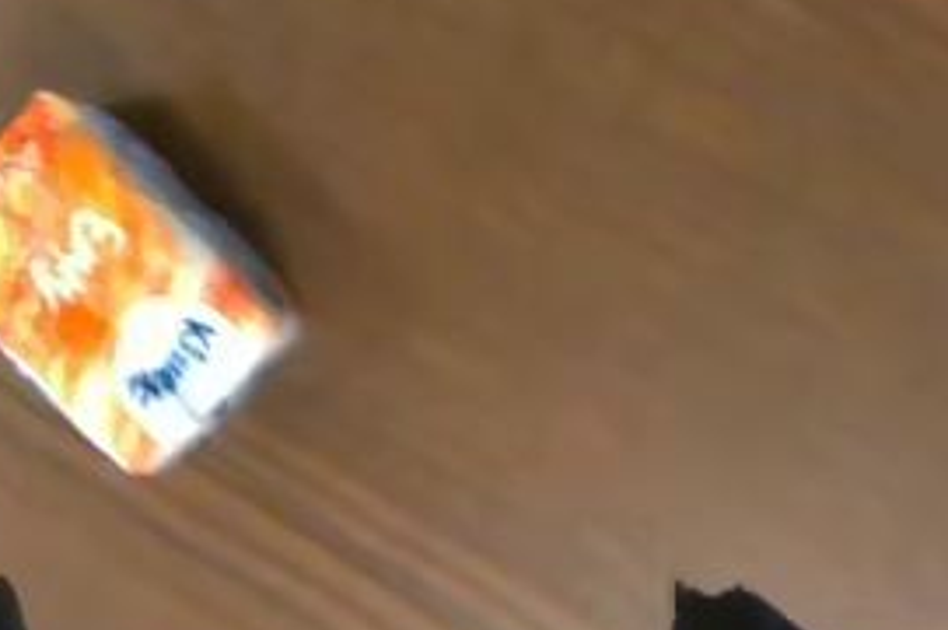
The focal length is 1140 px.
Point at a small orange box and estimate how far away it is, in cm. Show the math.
Pixel: (106, 285)
Edges: (19, 367), (192, 194)
Apparent span = √((192 − 19)² + (367 − 194)²) = 245 px
Physical span ≈ 5.5 cm
Distance = focal length × physical span / apparent span = 1140 × 5.5 / 245 = 25.6 cm
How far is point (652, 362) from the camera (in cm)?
24.5
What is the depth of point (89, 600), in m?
0.280
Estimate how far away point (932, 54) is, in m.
0.229
